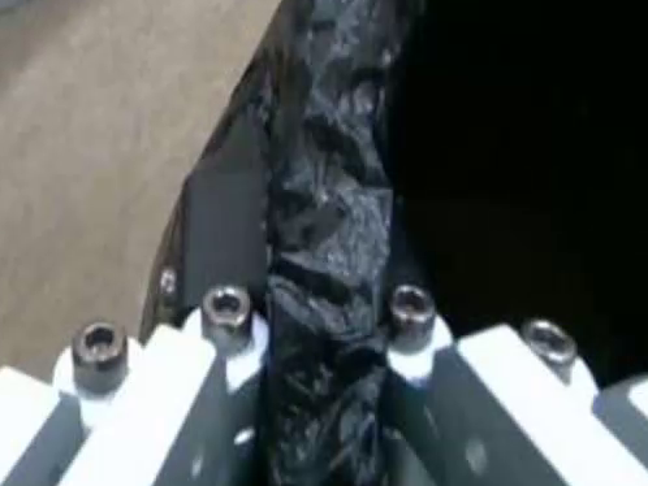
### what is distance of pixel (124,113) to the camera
Roughly 579 millimeters

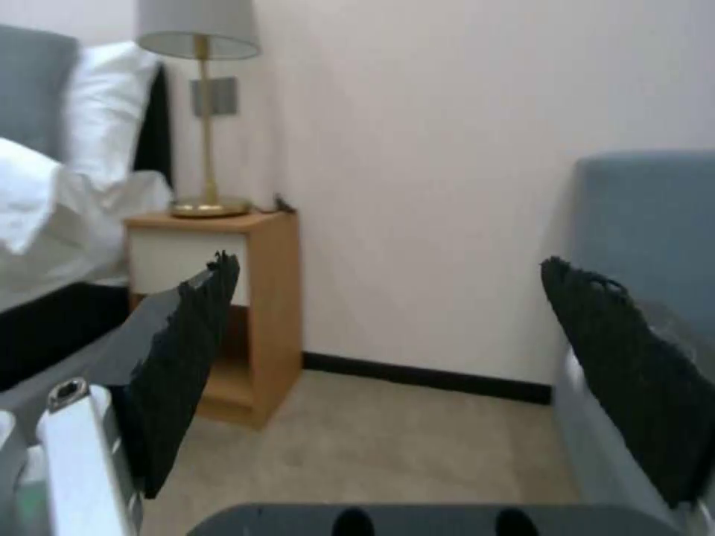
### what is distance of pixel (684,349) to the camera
Roughly 75 millimeters

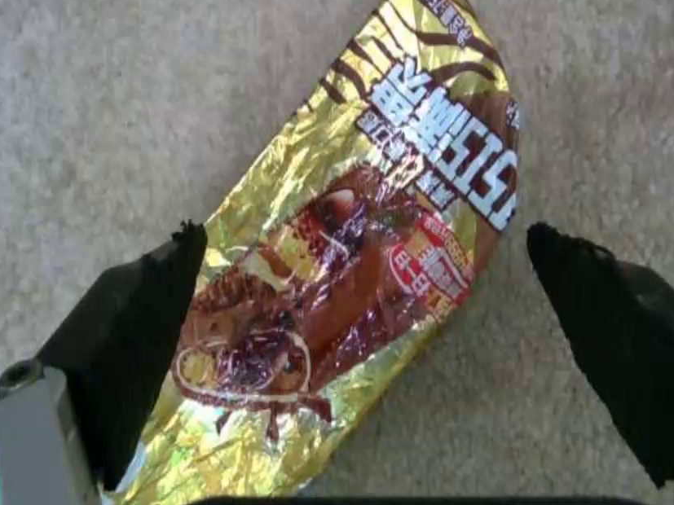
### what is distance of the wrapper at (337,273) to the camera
Roughly 133 millimeters

